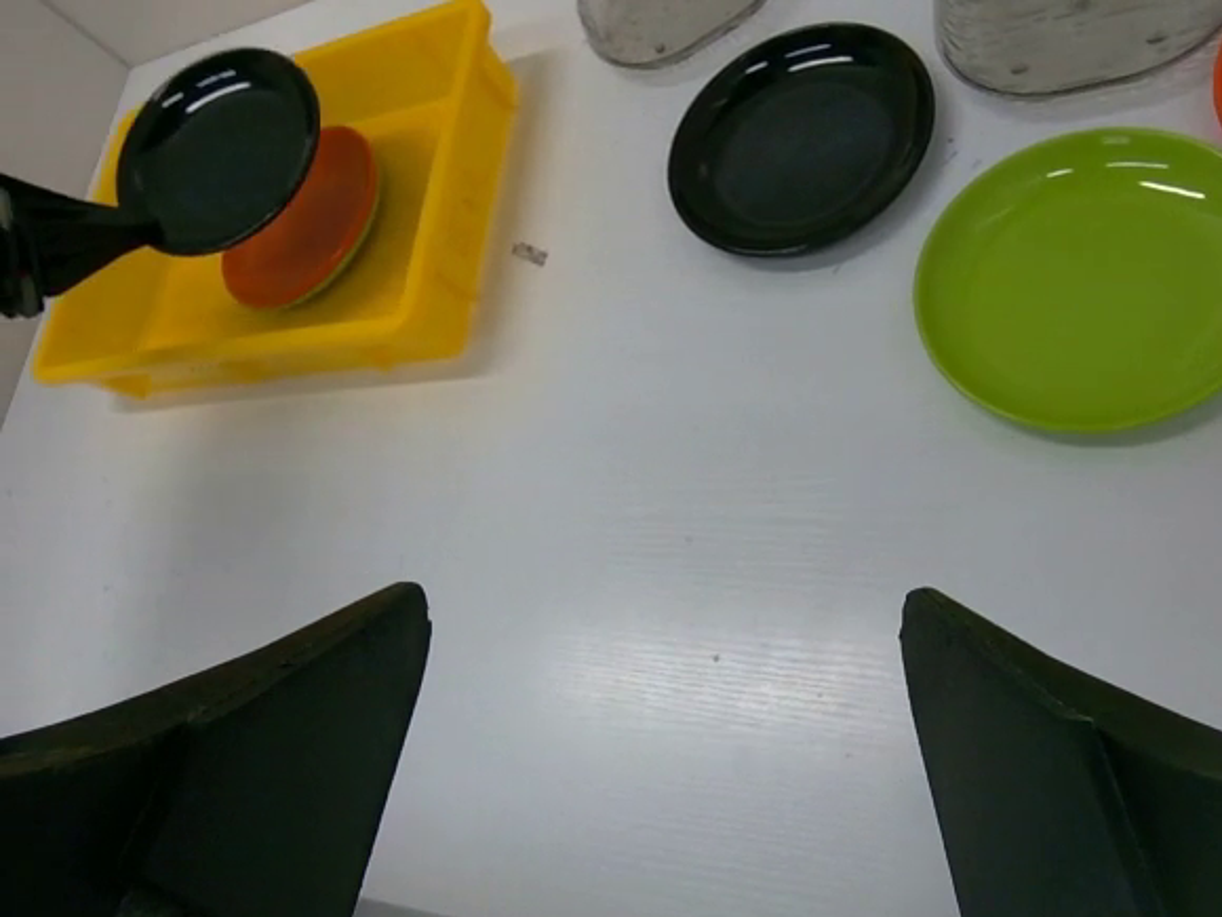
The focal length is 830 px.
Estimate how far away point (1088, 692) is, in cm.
9.3
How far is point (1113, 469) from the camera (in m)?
0.350
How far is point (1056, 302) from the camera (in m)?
0.379
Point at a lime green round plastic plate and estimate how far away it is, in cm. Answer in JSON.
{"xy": [1102, 283], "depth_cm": 37.3}
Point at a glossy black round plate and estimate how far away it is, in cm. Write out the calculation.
Pixel: (218, 152)
Endpoints: (143, 218), (303, 75)
Apparent span = √((303 - 143)² + (218 - 75)²) = 215 px
True span ≈ 14.2 cm
Depth = focal length × true span / apparent span = 830 × 14.2 / 215 = 54.8 cm
